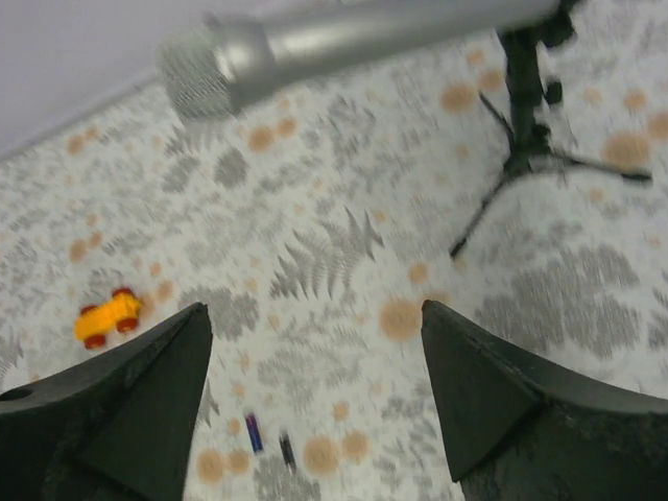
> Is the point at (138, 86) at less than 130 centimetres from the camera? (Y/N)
Y.
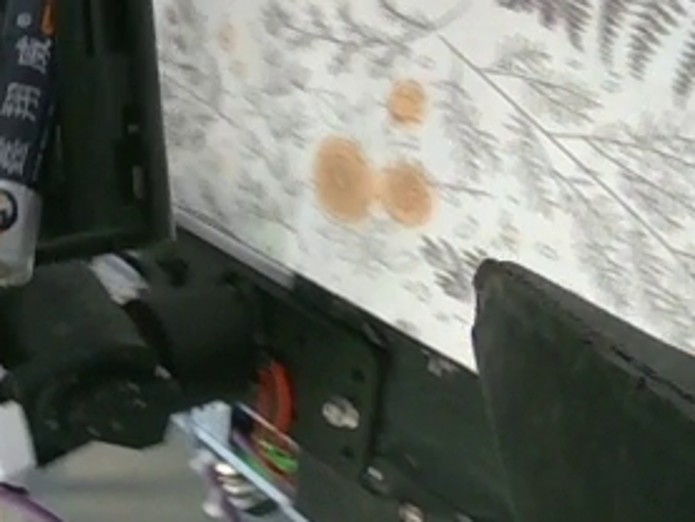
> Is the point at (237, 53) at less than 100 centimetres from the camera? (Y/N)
Y.
